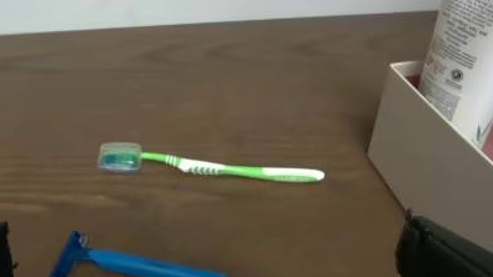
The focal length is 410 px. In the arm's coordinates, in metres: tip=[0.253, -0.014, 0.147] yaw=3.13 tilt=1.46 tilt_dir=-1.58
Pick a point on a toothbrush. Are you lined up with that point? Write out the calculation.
Toothbrush: at (122, 156)
Where the gripper would land if lowered straight down: below the picture
Error right in the picture: about -0.063 m
Error up in the picture: about 0.203 m
Picture right, in the arm's axes = (cos(yaw), sin(yaw)) = (cos(3.13), sin(3.13)) = (-1.000, 0.012)
Picture up, in the arm's axes = (-sin(yaw), cos(yaw)) = (-0.012, -1.000)
Move = error right * picture right + error up * picture up = -0.063 * (-1.000, 0.012) + 0.203 * (-0.012, -1.000) = (0.061, -0.204) m
Goal = tip + move = (0.253, -0.014) + (0.061, -0.204) = (0.314, -0.218) m
Distance to move = sqrt(0.061^2 + (-0.204)^2) = 0.213 m
Lined up (within 0.02 m)? 0.213 >= 0.02, so no
